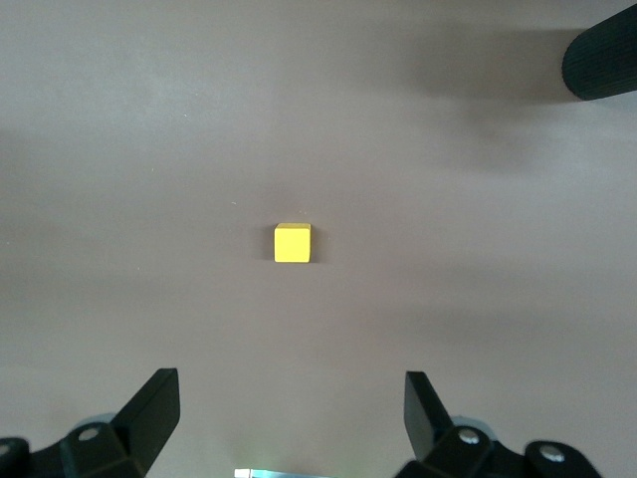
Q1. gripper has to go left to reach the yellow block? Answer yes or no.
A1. Yes.

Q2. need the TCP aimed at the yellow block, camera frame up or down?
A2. Up.

